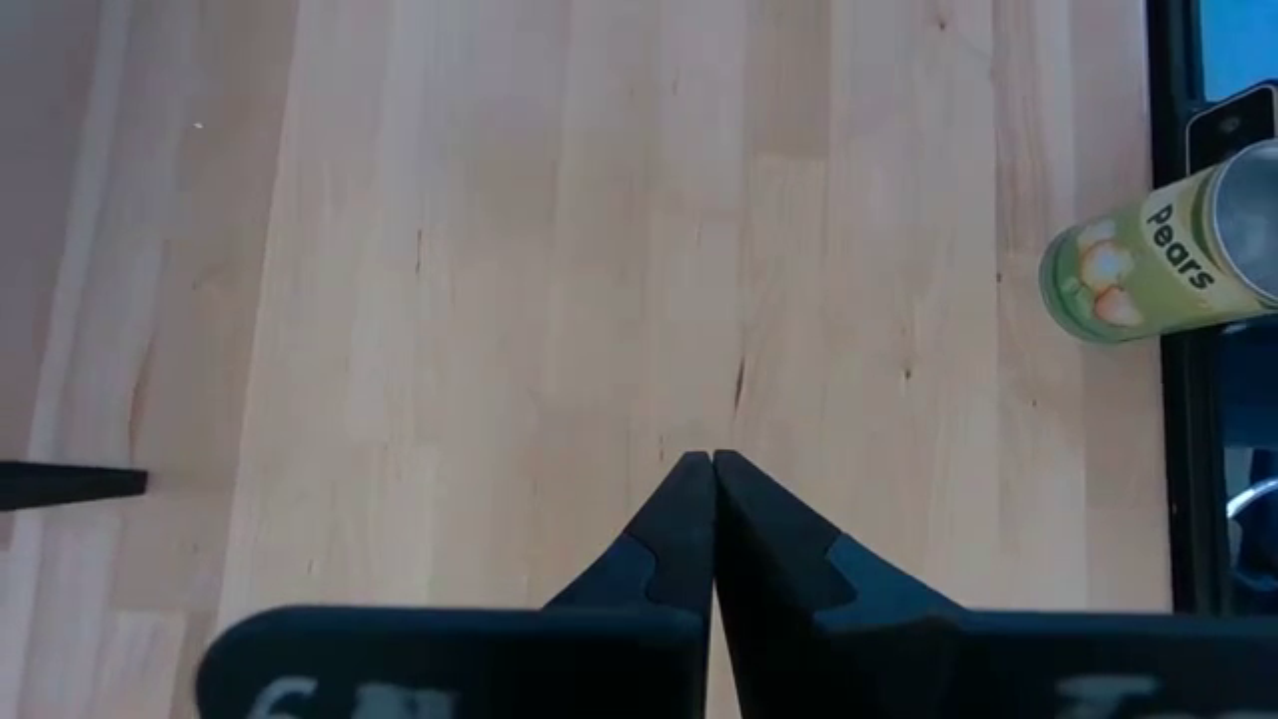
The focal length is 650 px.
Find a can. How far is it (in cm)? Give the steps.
Pixel: (1165, 254)
Edges: (1154, 190), (1182, 329)
Size in the image = √((1182 − 1154)² + (329 − 190)²) = 142 px
Real size ≈ 6.4 cm
Distance = focal length × real size / size in the image = 650 × 6.4 / 142 = 29.3 cm
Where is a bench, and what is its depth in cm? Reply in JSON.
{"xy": [600, 240], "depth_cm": 33.1}
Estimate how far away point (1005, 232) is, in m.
0.349
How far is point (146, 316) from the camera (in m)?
0.310
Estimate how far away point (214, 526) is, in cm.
30.1
